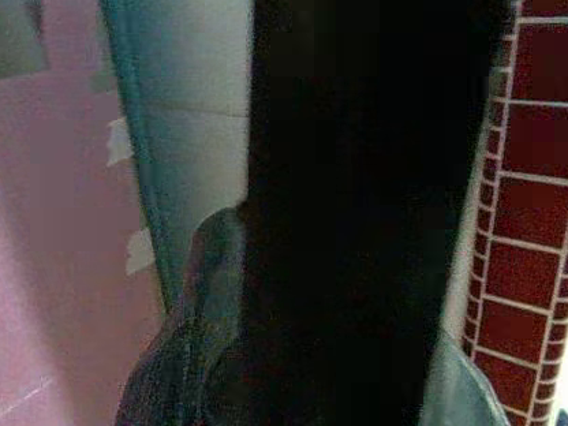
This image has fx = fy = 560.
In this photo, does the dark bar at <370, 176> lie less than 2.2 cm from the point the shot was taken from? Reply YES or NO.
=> NO.
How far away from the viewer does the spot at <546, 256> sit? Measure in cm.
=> 39.5 cm.
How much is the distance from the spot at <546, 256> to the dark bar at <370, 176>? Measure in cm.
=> 38.6 cm.
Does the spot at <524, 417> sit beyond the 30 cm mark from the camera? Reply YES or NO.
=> YES.
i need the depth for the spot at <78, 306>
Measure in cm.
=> 44.9 cm.
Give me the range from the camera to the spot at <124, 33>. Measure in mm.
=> 588 mm.
